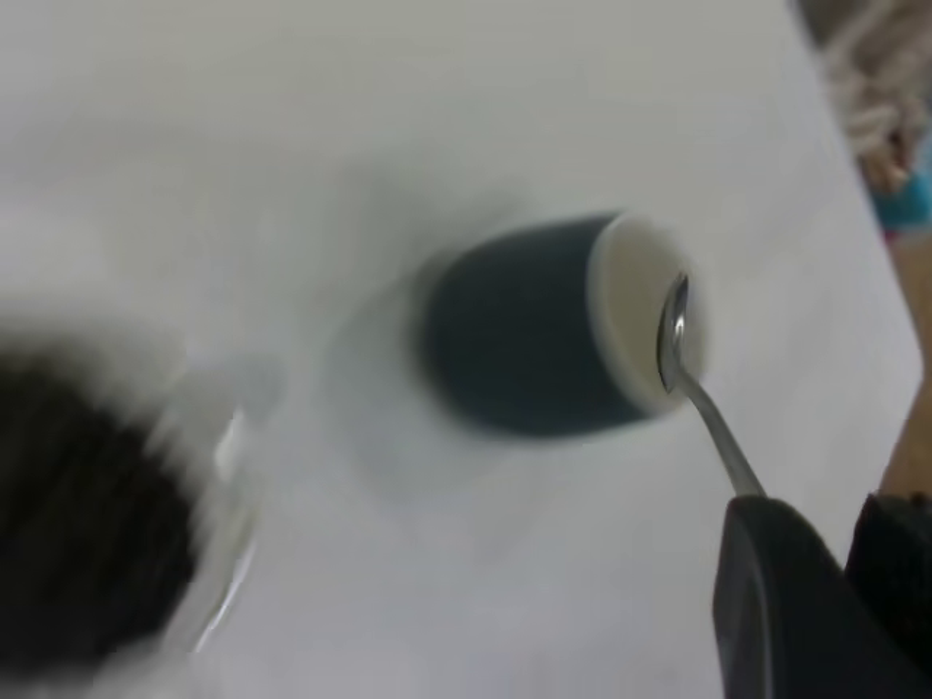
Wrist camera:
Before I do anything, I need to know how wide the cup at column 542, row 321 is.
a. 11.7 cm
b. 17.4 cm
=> a. 11.7 cm
